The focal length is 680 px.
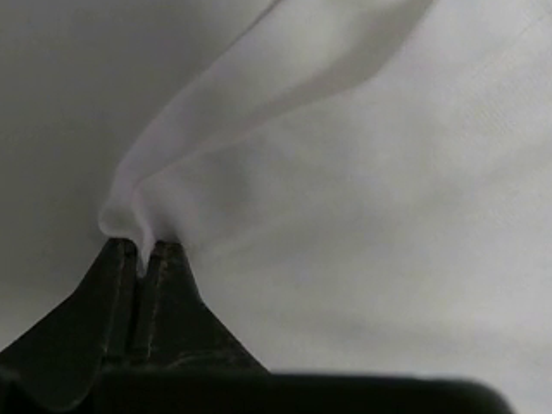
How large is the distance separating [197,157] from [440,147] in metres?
0.047

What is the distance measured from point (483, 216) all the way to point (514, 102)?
0.027 metres

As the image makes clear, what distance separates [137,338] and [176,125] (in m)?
0.051

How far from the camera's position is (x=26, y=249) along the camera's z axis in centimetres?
14.3

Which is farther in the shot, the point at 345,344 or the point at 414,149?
the point at 345,344

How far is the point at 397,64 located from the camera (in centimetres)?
12.5

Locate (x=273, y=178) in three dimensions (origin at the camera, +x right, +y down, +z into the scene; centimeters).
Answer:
(-0.1, -0.6, 13.8)

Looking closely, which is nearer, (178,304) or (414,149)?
(178,304)

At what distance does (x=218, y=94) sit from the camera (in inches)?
4.92

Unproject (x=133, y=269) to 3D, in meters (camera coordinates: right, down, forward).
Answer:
(-0.026, 0.011, 0.121)

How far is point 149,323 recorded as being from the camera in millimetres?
95

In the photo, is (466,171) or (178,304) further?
(466,171)

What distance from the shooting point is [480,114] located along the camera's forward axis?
0.133 m

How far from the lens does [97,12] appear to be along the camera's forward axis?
113 mm

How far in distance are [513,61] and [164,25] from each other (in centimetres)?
6.2

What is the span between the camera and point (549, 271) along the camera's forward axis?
0.518 feet

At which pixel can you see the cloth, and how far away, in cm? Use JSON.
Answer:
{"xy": [357, 19], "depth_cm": 11.9}

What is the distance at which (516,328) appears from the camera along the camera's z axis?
0.554 ft
